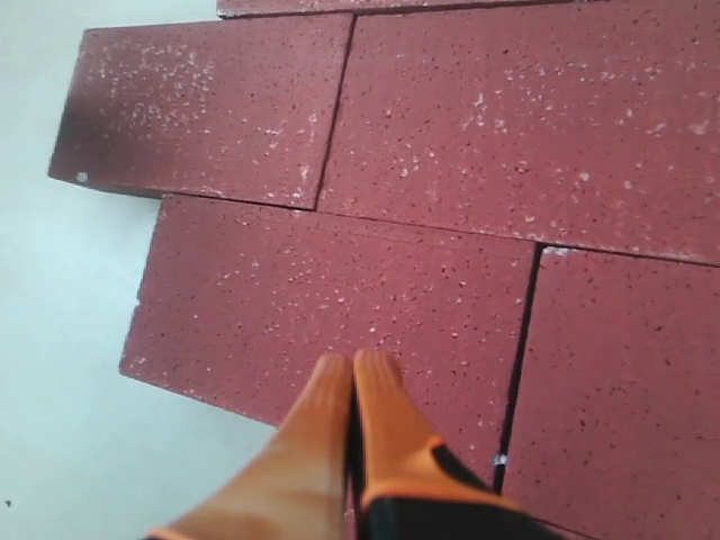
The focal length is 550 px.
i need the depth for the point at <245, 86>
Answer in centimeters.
35.7 centimeters
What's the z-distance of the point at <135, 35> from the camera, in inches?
16.2 inches
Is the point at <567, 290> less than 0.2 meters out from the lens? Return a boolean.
false
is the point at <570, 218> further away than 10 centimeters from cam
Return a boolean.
true
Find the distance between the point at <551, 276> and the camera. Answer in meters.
0.257 meters
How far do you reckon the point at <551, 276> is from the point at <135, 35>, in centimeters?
34.0 centimeters
